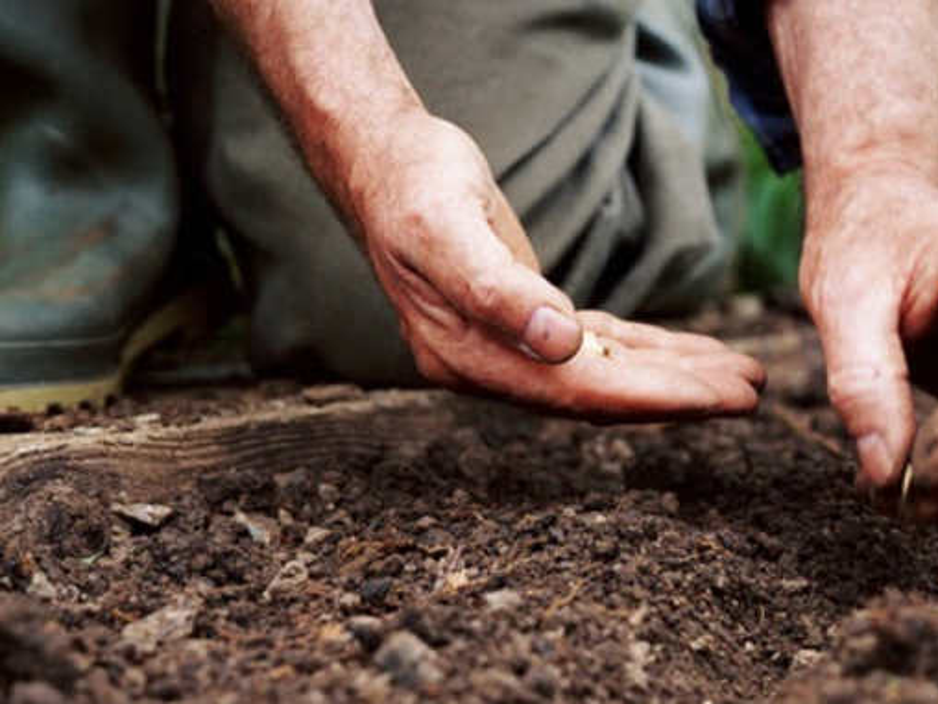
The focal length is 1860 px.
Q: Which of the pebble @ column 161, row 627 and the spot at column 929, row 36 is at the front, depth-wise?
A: pebble @ column 161, row 627
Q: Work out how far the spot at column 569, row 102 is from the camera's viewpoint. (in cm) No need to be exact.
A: 99
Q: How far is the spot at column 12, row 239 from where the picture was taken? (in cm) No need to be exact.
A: 94
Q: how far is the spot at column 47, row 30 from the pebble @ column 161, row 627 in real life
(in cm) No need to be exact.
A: 38
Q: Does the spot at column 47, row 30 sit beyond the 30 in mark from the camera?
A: yes
